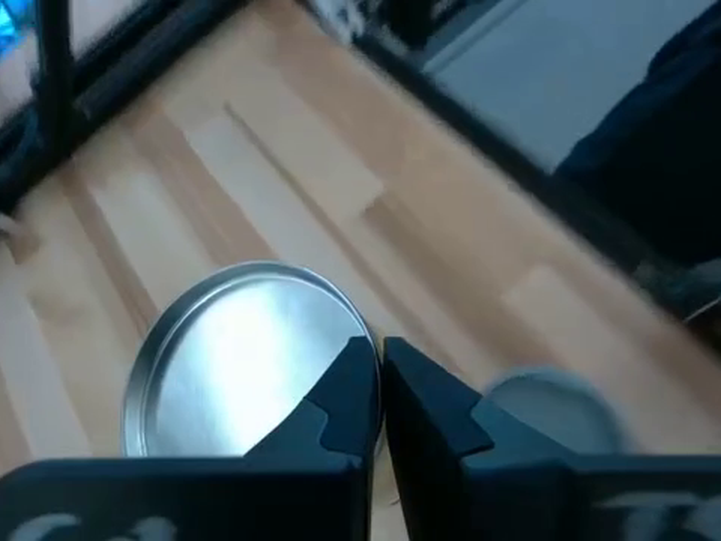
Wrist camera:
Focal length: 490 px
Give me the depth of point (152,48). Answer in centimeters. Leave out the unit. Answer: 36.9
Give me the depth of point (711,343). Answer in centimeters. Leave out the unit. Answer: 23.8
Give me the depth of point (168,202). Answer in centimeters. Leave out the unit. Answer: 33.5
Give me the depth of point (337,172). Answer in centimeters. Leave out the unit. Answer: 31.0
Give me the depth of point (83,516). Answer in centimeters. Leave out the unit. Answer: 3.5
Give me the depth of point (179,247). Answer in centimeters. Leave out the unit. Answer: 32.2
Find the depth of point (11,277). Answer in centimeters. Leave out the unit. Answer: 35.2
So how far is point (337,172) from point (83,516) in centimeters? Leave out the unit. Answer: 28.7
